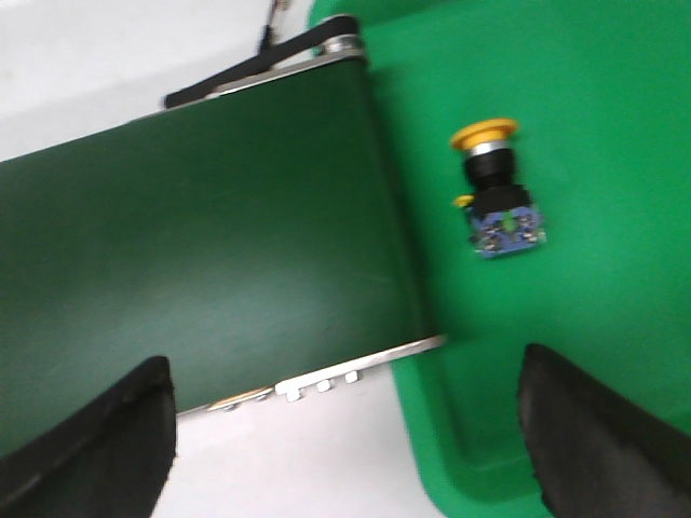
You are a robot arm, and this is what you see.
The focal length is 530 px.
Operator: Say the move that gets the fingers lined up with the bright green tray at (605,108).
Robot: Right: 16.0 cm / up: 3.4 cm
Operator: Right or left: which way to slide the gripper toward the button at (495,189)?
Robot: Right
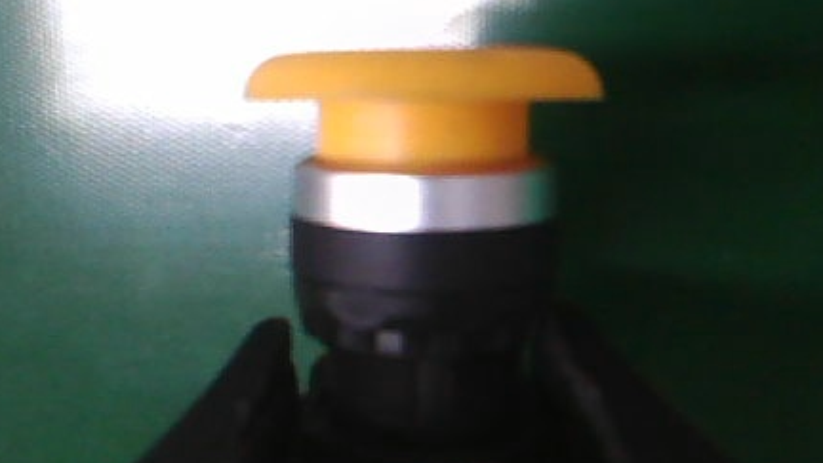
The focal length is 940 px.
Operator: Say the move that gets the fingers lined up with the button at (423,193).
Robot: Left: 0.1 cm / up: 3.3 cm
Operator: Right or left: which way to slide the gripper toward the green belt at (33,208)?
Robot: Left
